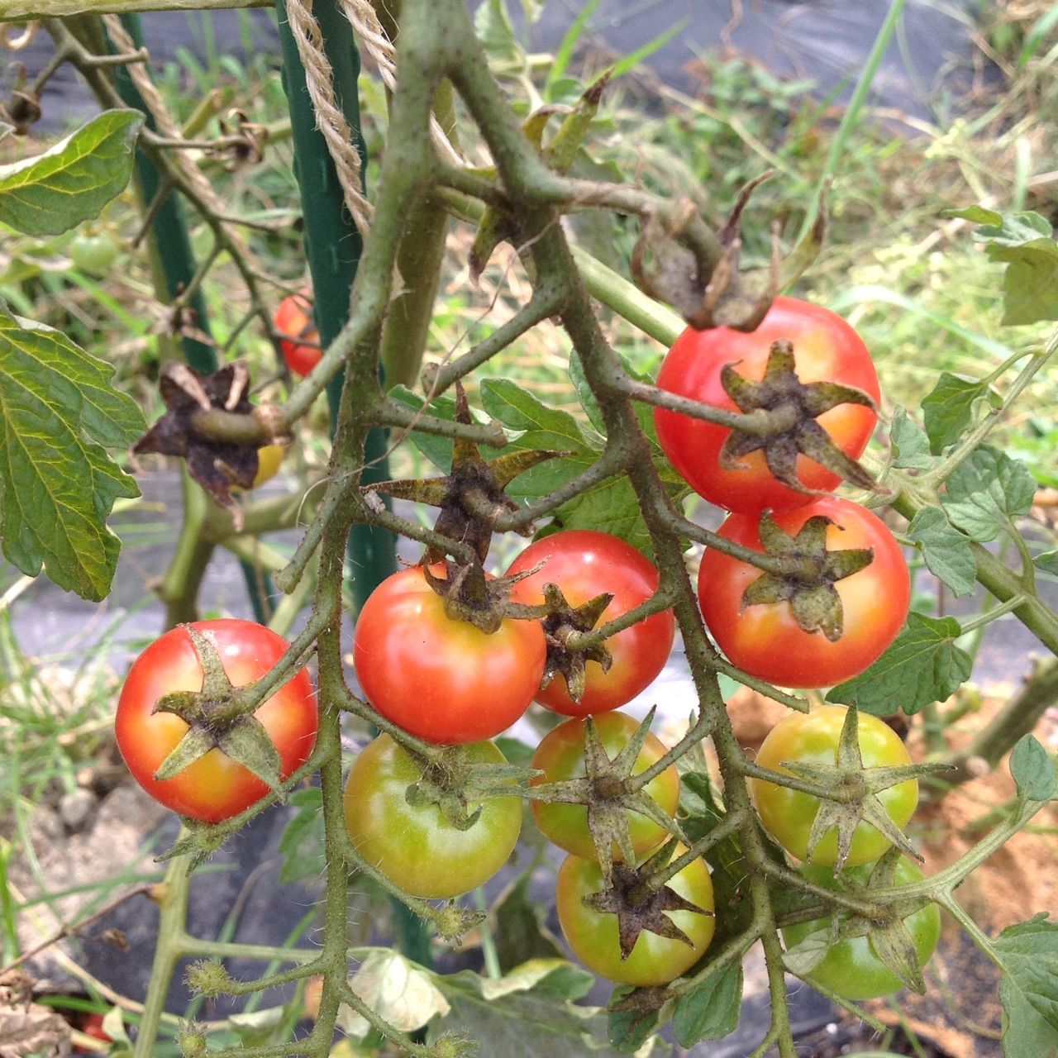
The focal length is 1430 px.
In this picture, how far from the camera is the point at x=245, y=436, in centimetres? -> Around 15 centimetres.
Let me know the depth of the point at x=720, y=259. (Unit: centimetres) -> Roughly 16 centimetres.
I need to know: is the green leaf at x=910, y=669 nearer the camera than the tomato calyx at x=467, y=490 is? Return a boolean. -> False
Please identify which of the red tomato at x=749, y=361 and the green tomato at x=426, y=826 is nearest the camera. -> The red tomato is closest.
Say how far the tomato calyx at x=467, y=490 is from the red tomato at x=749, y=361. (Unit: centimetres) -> They're about 4 centimetres apart.
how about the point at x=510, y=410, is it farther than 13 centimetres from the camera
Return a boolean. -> True
